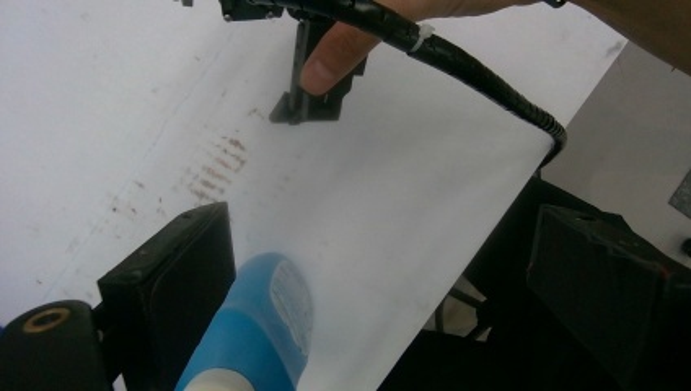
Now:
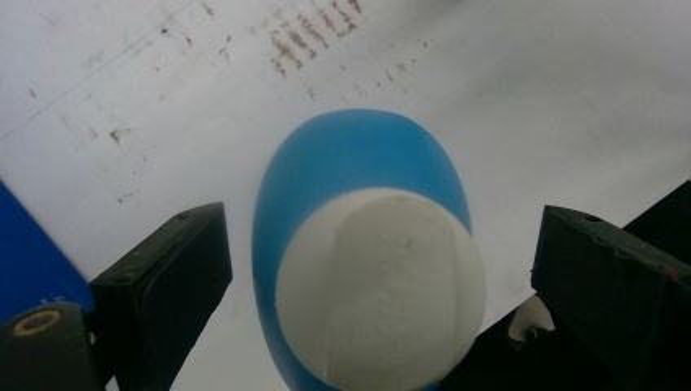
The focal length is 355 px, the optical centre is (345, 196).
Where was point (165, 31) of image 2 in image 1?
[115, 209]
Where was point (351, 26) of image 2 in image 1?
[242, 162]
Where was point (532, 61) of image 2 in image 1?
[378, 142]
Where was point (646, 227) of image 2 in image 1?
[506, 228]
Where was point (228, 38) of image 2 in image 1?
[160, 199]
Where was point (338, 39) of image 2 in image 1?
[235, 174]
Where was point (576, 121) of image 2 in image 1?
[425, 173]
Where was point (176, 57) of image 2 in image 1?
[129, 225]
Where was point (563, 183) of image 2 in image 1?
[431, 219]
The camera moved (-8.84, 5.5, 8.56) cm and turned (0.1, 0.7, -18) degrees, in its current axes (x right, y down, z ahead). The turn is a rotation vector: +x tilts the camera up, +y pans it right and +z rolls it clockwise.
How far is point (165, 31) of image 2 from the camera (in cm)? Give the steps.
Same point in image 1: (115, 209)
Lens distortion: small
Without the rotation = (115, 209) rotated by (-0.1, -0.7, 18) degrees = (116, 137)
Parallax in y = 137 - 31 = 106 px
Pixels from centre = 137 - 196 = -59 px
Depth = (focal length * move down - pixels from centre * move ahead) / parallax = (355 * 5.5 - (-59) * 8.56) / 106 = (1952.5 - (-505.04)) / 106 = 2457.54 / 106 = 23.2 cm
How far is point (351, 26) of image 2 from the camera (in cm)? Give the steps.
Same point in image 1: (242, 162)
Lens distortion: small
Without the rotation = (242, 162) rotated by (-0.1, -0.7, 18) degrees = (253, 132)
Parallax in y = 132 - 26 = 106 px
Pixels from centre = 132 - 196 = -64 px
Depth = (focal length * move down - pixels from centre * move ahead) / parallax = (355 * 5.5 - (-64) * 8.56) / 106 = (1952.5 - (-547.84)) / 106 = 2500.34 / 106 = 23.6 cm
